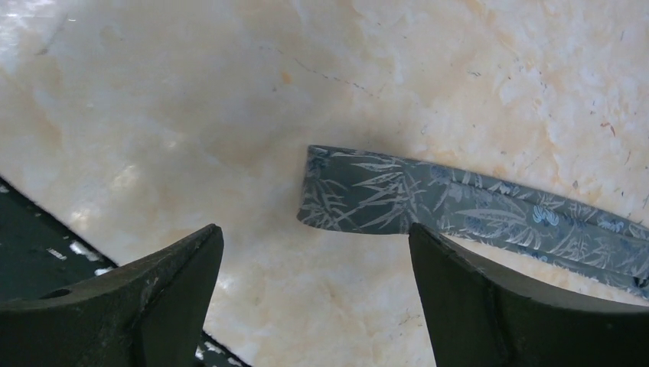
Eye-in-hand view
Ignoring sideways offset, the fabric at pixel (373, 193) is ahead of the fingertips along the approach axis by 2.9 cm.
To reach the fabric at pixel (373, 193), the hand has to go right.
